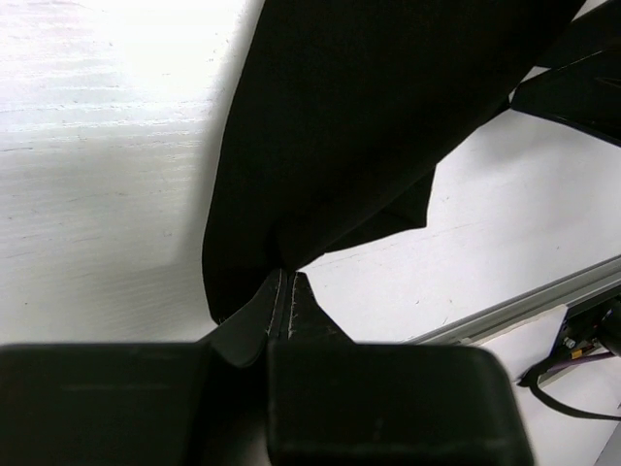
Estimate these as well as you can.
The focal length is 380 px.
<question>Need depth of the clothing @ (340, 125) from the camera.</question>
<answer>183 mm</answer>
